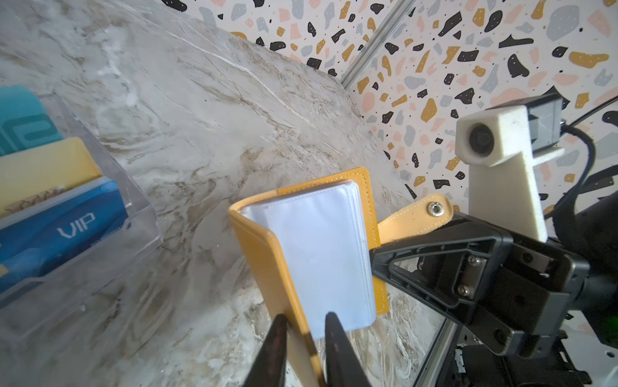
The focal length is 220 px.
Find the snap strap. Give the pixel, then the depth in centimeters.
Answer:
[415, 214], 15.7 centimeters

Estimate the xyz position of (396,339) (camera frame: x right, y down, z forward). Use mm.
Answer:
(135, 212, 333)

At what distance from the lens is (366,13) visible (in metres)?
0.657

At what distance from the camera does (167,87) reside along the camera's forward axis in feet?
1.030

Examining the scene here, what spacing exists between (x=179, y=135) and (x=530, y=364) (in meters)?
0.559

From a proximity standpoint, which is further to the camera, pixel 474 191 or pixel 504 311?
pixel 474 191

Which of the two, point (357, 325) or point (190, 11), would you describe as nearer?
point (357, 325)

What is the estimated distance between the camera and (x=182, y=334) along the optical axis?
184 millimetres

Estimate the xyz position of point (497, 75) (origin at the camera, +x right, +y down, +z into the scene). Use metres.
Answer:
(0.476, -0.276, 0.573)

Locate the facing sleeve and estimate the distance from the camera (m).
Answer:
[321,251], 0.131 m

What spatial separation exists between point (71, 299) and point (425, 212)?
264 mm

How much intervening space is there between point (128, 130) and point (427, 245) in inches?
12.51

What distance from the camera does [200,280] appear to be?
0.704 ft

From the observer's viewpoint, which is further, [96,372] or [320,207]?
[96,372]

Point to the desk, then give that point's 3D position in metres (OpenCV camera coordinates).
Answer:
(200,99), at (-0.167, -0.134, 0.340)

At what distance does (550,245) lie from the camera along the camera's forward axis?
0.445 feet

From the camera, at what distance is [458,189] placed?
65.6 centimetres

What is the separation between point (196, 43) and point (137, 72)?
5.91 inches

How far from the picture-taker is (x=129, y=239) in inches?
7.72

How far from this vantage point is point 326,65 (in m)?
0.741

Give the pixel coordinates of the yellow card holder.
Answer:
(266, 255)
